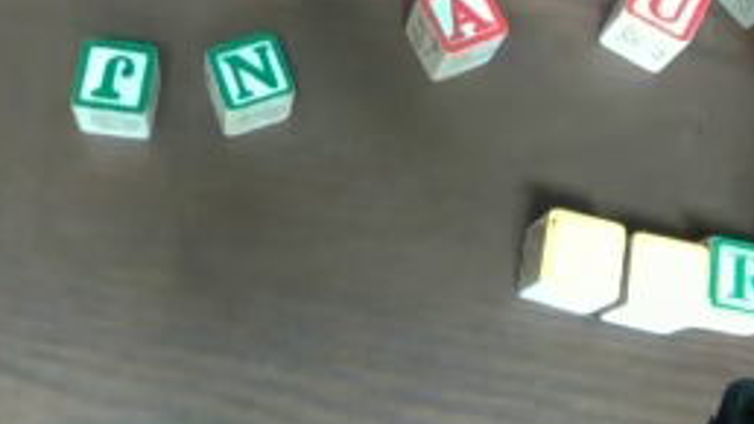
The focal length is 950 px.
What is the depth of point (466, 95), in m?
0.411
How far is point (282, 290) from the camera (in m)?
0.376
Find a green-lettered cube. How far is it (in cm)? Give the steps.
Position in the image: (115, 89)
Endpoints: (110, 136), (121, 43)
Size in the image = √((121 - 110)² + (136 - 43)²) = 94 px
True size ≈ 3.8 cm
Depth = focal length × true size / size in the image = 950 × 3.8 / 94 = 38.4 cm
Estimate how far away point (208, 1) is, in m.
0.422
